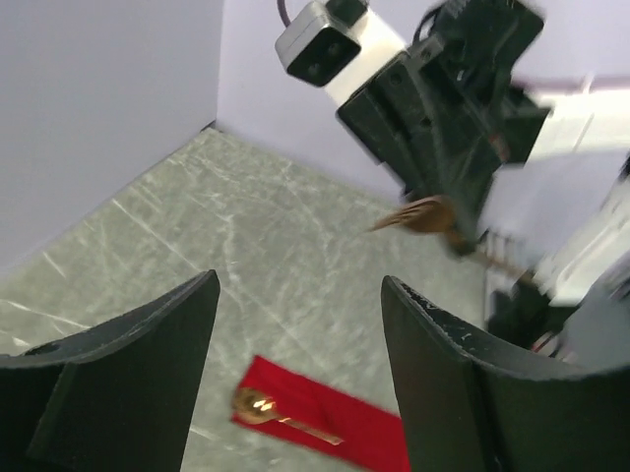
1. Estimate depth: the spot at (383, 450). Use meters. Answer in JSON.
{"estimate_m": 0.48}
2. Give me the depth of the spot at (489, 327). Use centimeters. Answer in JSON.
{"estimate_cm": 69}
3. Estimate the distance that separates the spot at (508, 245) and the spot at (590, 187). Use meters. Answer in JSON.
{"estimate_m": 0.20}
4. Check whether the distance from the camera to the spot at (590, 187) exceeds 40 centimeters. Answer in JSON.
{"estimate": true}
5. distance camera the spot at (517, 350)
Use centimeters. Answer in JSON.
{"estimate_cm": 8}
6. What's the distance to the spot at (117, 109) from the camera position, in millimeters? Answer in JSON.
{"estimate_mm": 628}
